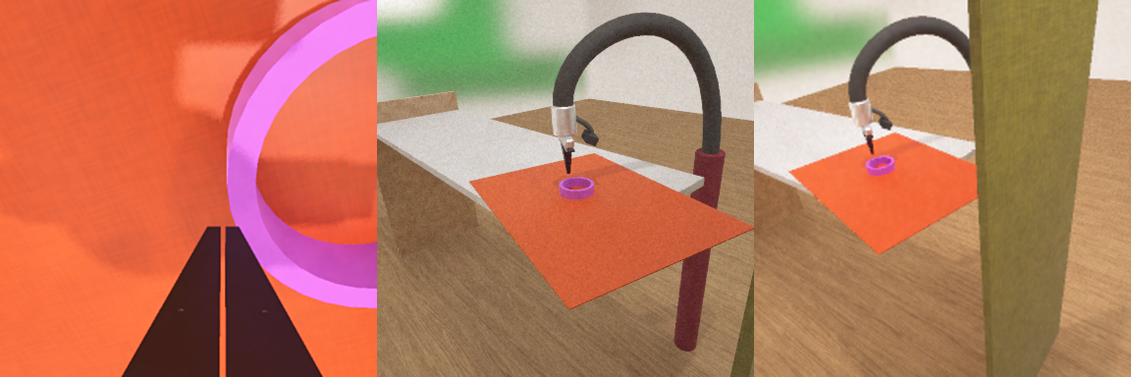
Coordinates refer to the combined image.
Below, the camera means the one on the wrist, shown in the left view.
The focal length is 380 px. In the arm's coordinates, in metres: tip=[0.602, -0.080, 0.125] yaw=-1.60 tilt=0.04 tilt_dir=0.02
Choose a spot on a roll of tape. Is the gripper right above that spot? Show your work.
Roll of tape: pixel (302, 256)
Spot straight below the gripper: (223, 179)
Gap right in the picture: about 0.027 m
Gap up in the picture: about -0.020 m
Picture right, in the arm's axes = (cos(yaw), sin(yaw)) = (cos(-1.60), sin(-1.60)) = (-0.029, -1.000)
Picture up, in the arm's axes = (-sin(yaw), cos(yaw)) = (1.000, -0.029)
Move = gap right * picture right + gap up * picture up = 0.027 * (-0.029, -1.000) + (-0.020) * (1.000, -0.029) = (-0.021, -0.026) m
Goal = tip + move = (0.602, -0.080) + (-0.021, -0.026) = (0.581, -0.106) m
Distance to move = sqrt((-0.021)^2 + (-0.026)^2) = 0.033 m
Lined up (within 0.02 m)? 0.033 >= 0.02, so no
